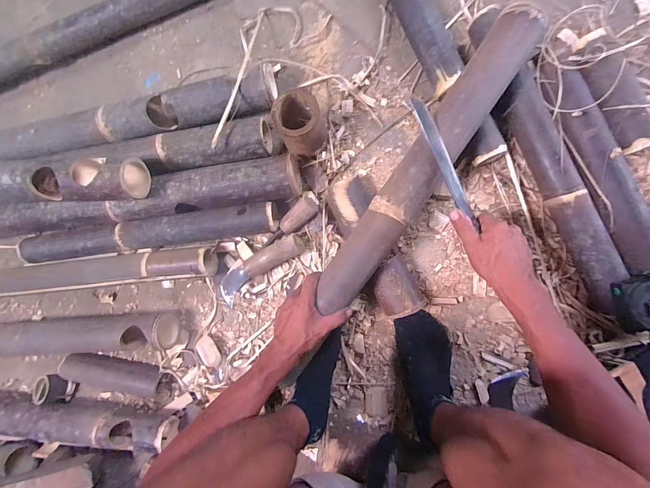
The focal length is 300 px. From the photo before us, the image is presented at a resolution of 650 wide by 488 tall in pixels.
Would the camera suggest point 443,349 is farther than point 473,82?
Yes

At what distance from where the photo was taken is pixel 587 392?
322mm

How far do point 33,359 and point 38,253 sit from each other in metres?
0.28

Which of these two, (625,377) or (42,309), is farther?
(42,309)

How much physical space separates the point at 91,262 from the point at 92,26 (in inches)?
20.74

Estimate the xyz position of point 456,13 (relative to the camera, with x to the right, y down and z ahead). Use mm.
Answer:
(264, -462, 600)

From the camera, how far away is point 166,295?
673mm

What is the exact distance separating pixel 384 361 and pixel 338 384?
0.10m

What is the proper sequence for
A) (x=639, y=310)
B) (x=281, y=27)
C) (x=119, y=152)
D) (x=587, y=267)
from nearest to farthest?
(x=639, y=310) → (x=587, y=267) → (x=119, y=152) → (x=281, y=27)

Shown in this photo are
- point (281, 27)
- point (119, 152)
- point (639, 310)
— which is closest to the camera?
point (639, 310)

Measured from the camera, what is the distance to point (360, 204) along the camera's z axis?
1.853ft

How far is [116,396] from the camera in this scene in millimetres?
682

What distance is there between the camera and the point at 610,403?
1.006 feet

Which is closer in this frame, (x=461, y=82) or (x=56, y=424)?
(x=461, y=82)

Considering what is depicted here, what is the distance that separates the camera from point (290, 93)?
1.746 feet

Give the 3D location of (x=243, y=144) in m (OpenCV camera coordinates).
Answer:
(-0.159, -0.194, 0.581)

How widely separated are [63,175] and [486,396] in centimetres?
86.9

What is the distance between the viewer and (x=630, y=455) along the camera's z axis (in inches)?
11.30

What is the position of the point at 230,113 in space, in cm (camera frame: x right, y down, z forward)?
(-17.9, -24.8, 56.6)

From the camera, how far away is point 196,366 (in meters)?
0.63

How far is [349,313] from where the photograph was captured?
0.52m

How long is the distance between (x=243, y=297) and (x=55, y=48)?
0.71m

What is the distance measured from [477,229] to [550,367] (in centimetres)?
19.8
